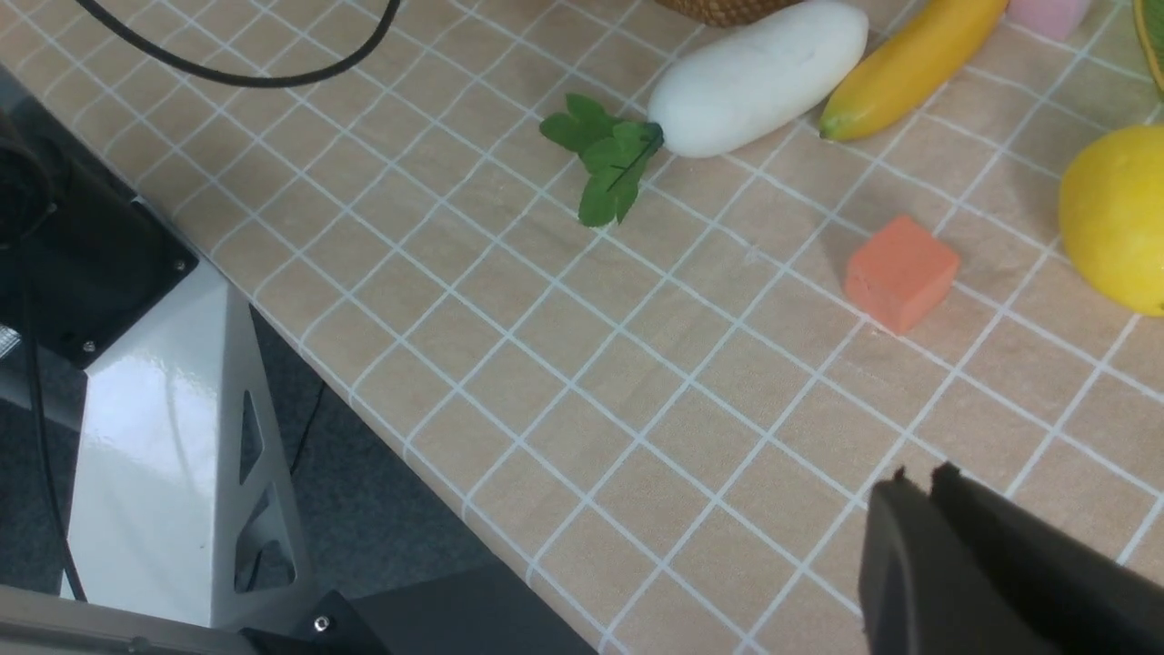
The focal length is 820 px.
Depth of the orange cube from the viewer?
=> 37.9 cm
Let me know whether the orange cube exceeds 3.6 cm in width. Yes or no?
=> Yes
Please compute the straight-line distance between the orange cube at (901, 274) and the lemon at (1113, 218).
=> 8.7 cm
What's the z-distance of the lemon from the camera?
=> 35.3 cm
